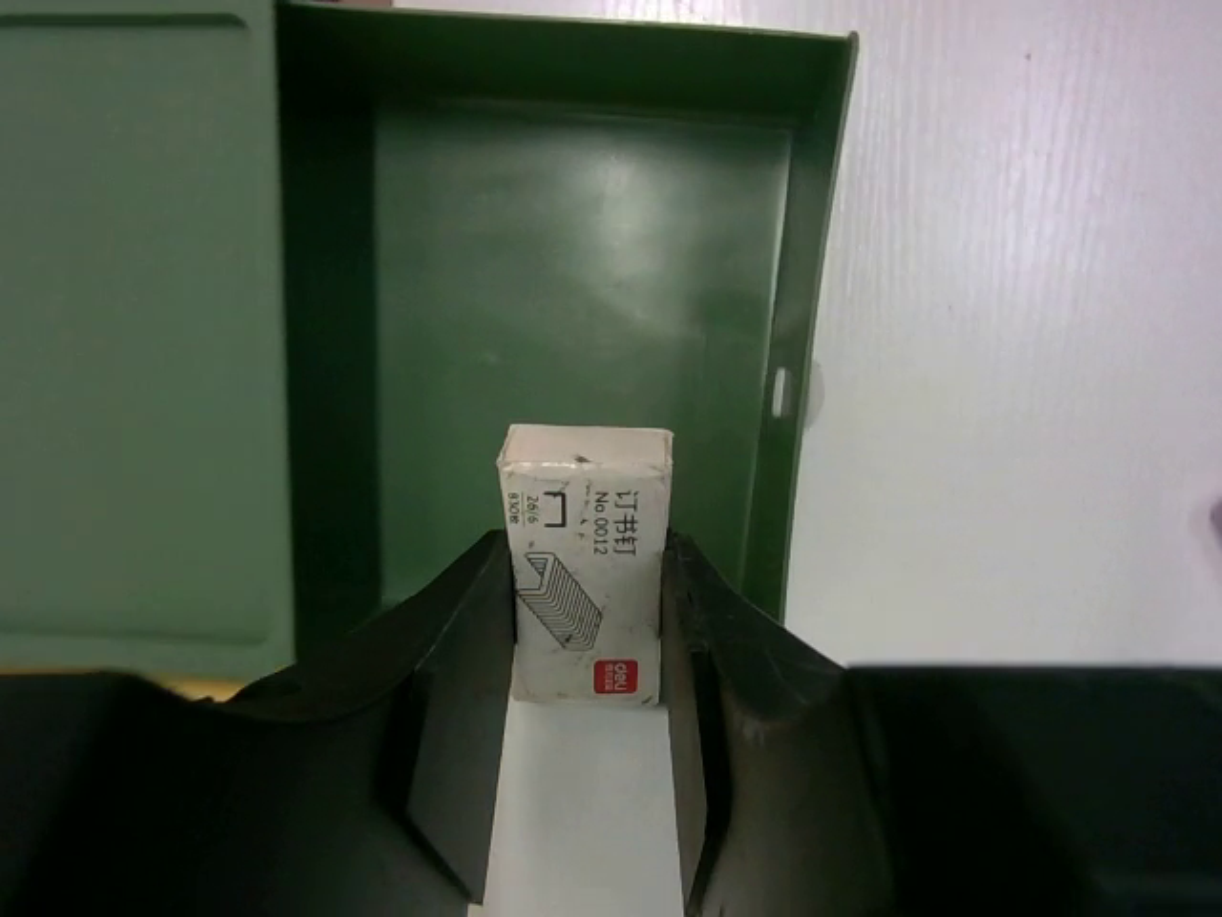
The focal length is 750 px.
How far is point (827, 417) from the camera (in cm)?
25.8
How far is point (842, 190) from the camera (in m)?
0.25
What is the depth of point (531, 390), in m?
0.26
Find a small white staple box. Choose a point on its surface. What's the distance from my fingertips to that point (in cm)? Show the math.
Where the fingertips would meet: at (584, 552), depth ~ 14.9 cm
Small white staple box: at (583, 488), depth ~ 12.8 cm
Ahead = object depth - fingertip depth = 12.8 - 14.9 = -2.1 cm
Right of the fingertips ~ 0.1 cm
Down from the fingertips ~ -1.4 cm
Distance = sqrt(ahead**2 + right**2 + down**2) = sqrt((-2.1)**2 + 0.1**2 + (-1.4)**2) = 2.5 cm
